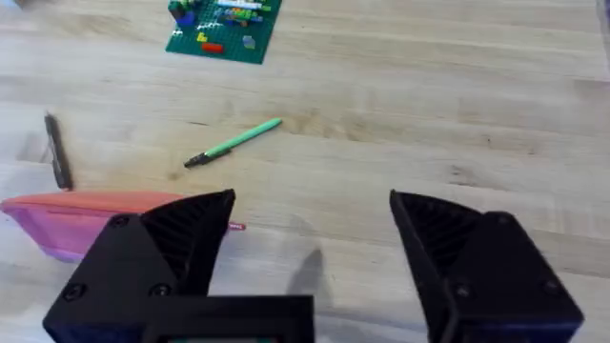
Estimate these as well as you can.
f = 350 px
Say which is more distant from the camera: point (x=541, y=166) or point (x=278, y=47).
Point (x=278, y=47) is more distant.
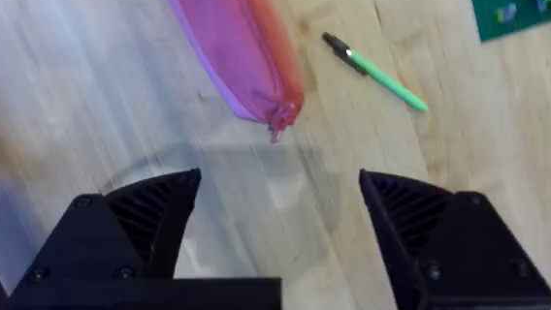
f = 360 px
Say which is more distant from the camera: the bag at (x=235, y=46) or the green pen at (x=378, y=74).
The green pen is more distant.
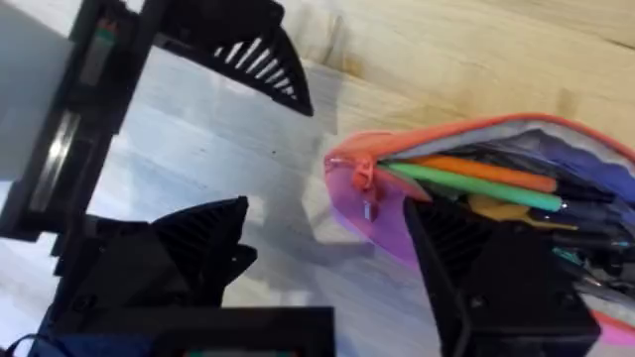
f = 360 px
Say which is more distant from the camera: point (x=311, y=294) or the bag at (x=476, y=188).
Point (x=311, y=294) is more distant.
